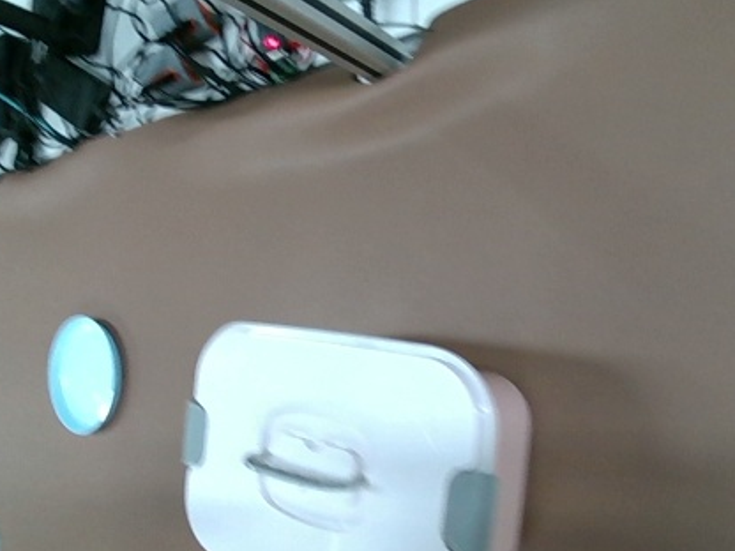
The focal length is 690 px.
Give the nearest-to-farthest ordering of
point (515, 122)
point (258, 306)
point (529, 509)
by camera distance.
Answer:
1. point (529, 509)
2. point (515, 122)
3. point (258, 306)

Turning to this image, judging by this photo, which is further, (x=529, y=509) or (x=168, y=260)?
(x=168, y=260)

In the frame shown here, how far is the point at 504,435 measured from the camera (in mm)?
566

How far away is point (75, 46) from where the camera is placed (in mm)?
1144

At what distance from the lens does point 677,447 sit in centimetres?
56.3

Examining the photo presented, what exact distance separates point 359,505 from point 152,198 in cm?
62.5

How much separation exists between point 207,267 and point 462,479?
53.4cm

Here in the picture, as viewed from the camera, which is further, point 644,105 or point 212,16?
point 212,16

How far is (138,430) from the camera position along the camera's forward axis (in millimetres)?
985

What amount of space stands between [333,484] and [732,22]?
19.75 inches

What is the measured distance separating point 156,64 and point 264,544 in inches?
26.69

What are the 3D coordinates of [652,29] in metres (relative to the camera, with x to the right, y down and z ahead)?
(0.245, -0.211, 0.612)

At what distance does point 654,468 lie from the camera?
22.48 inches

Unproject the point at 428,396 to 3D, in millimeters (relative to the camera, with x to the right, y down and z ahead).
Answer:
(47, 95, 529)

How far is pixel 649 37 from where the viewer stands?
2.011 feet

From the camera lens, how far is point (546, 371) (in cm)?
63.5

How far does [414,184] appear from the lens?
74.0 cm

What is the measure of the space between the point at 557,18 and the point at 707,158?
7.66 inches

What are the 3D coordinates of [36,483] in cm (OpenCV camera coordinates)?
(-58.1, 36.4, 114.9)

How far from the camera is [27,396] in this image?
3.890ft

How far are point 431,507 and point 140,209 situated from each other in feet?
2.287

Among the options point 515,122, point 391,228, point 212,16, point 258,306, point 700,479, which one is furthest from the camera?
point 212,16
